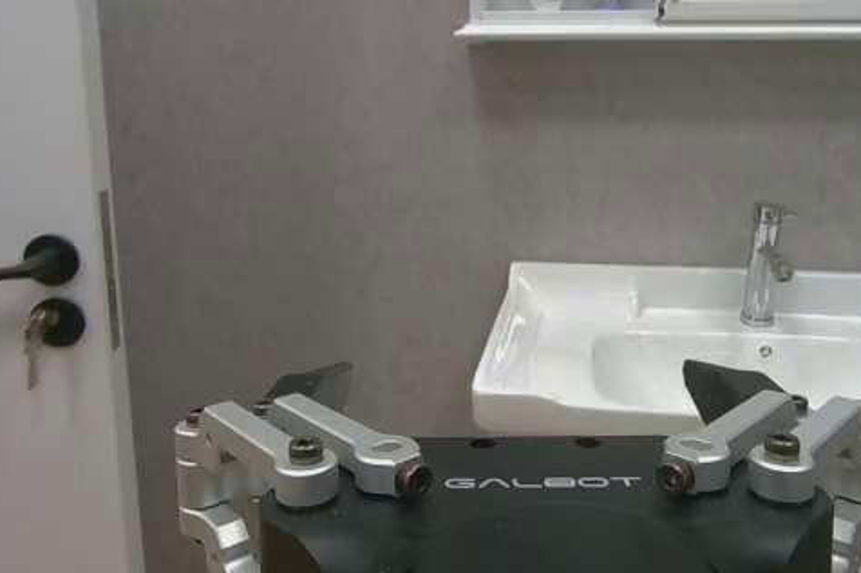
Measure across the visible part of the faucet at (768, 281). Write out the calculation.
True span ≈ 19.2 cm
Edge pixels: (763, 326), (777, 205)
Span in pixels = √((777 − 763)² + (326 − 205)²) = 122 px
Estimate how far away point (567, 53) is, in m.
1.148
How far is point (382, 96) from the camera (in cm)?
120.3
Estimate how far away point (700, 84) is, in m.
1.128
